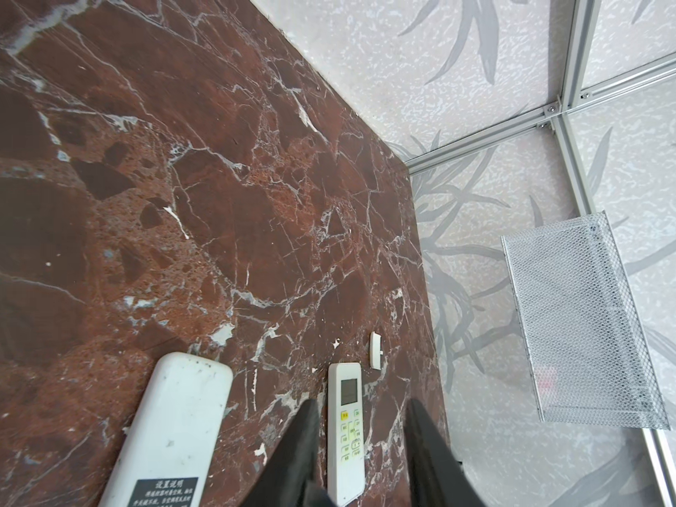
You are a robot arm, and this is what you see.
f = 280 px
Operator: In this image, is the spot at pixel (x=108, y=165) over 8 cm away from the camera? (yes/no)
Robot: yes
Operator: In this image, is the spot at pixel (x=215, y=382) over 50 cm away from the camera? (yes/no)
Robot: no
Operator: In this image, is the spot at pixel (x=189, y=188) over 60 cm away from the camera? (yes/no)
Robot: no
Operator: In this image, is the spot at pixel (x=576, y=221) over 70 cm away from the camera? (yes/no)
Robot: no
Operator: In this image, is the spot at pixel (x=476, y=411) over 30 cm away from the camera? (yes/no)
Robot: yes
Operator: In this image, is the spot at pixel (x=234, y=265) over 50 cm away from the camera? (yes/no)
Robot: no
